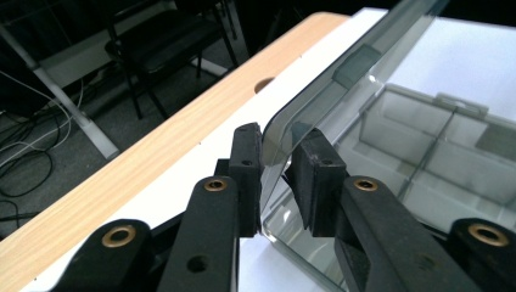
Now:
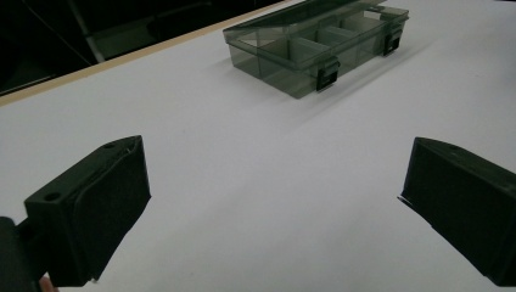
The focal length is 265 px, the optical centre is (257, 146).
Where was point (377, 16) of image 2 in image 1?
[481, 128]
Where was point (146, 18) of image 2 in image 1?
[102, 33]
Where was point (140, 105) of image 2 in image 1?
out of view
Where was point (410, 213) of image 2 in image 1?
out of view
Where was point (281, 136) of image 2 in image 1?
out of view
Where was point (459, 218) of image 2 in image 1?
on the gripper
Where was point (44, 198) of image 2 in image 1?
on the gripper
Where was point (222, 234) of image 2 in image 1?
out of view
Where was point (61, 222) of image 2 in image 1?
on the gripper
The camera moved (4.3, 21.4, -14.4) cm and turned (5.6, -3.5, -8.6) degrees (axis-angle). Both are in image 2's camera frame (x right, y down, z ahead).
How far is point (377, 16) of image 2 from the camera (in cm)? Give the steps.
Match in image 1: (481, 128)
Lens distortion: small
With the camera's turn undone = (481, 128) rotated by (-5.6, 3.5, 8.6) degrees = (510, 191)
Disparity in y = 191 - 16 = 175 px
Pixels from centre = 191 - 146 = 45 px
Depth = (focal length * move down - pixels from centre * move ahead) / disparity = (265 * 21.4 - 45 * (-14.4)) / 175 = (5671 - (-648)) / 175 = 6319 / 175 = 36.1 cm
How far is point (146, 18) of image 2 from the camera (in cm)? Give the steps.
Match in image 1: (102, 33)
Lens distortion: small
With the camera's turn undone = (102, 33) rotated by (-5.6, 3.5, 8.6) degrees = (144, 46)
Disparity in y = 46 - 18 = 28 px
Pixels from centre = 46 - 146 = -100 px
Depth = (focal length * move down - pixels from centre * move ahead) / disparity = (265 * 21.4 - (-100) * (-14.4)) / 28 = (5671 - 1440) / 28 = 4231 / 28 = 151.1 cm
